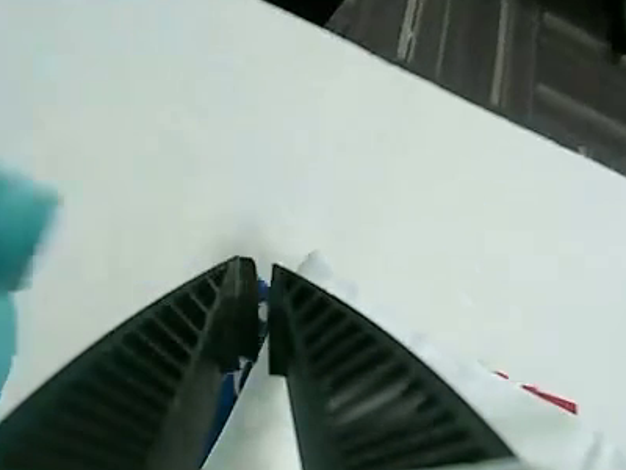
Q: Which is closer: the spot at (86, 453), the spot at (240, 243)?
A: the spot at (86, 453)
Q: Can you tell how far the spot at (85, 235) is from the camera?
A: approximately 34.8 cm
Q: what depth is the spot at (5, 21) at
A: approximately 37.3 cm
Q: What's the z-distance of the spot at (199, 121) from the camera?
A: approximately 39.4 cm
Q: What's the depth to the spot at (259, 157)?
A: approximately 40.0 cm
Q: The spot at (315, 184) — depth?
A: approximately 40.7 cm
